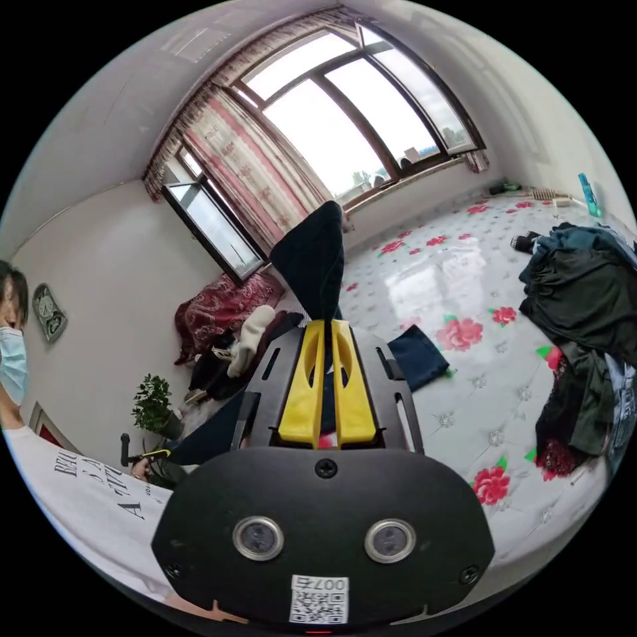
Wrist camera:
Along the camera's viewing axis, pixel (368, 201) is 4.4 ft out.
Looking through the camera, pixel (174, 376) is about 4.5 ft away.
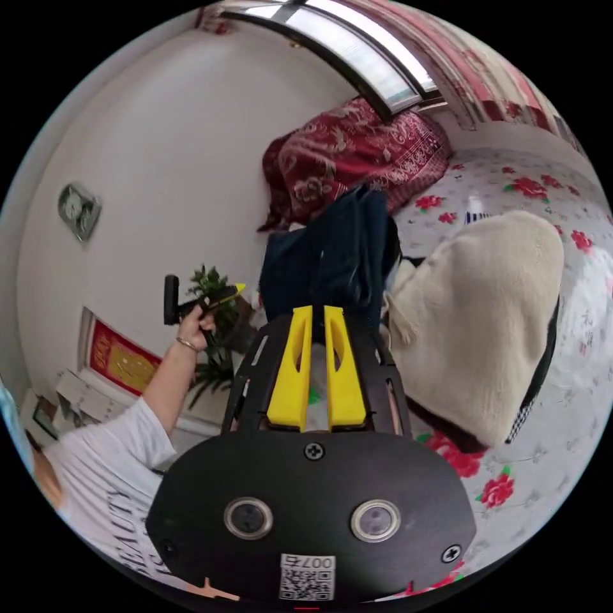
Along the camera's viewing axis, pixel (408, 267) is 0.9 ft out.
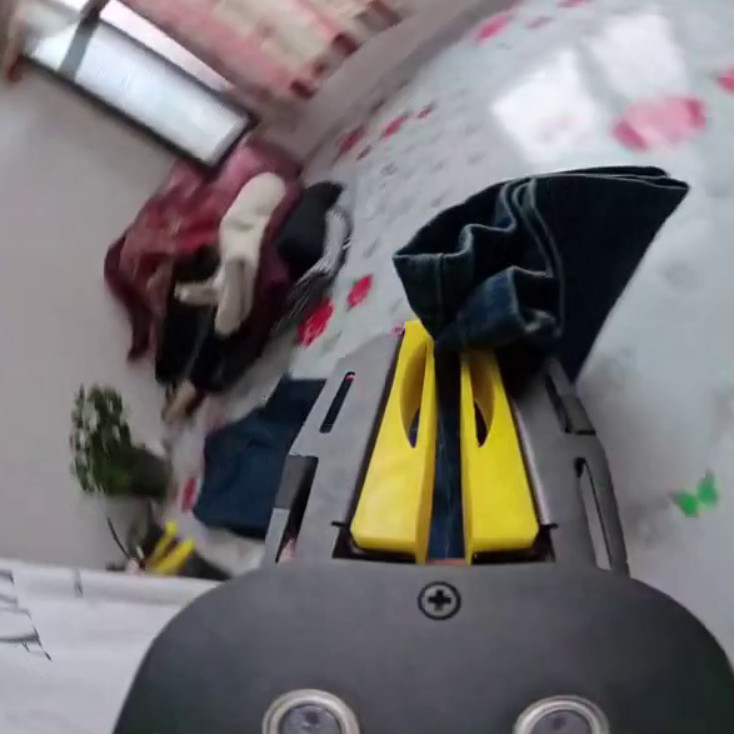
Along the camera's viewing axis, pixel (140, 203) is 5.3 ft out.
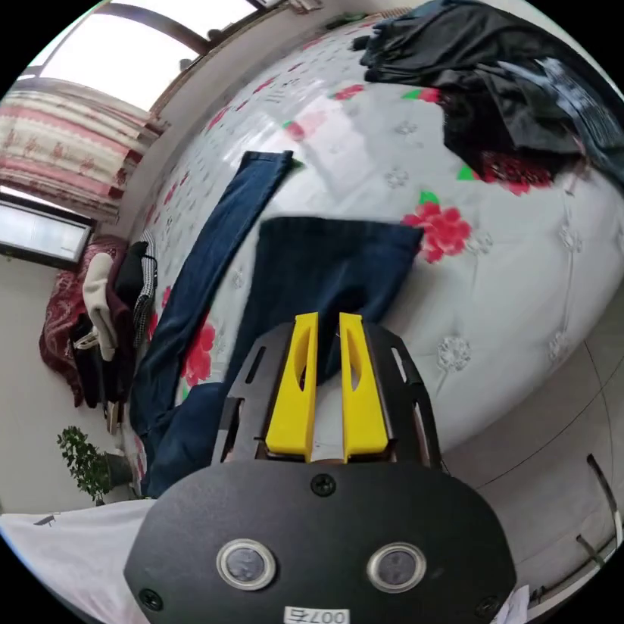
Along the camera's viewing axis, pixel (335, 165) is 1.0 ft out.
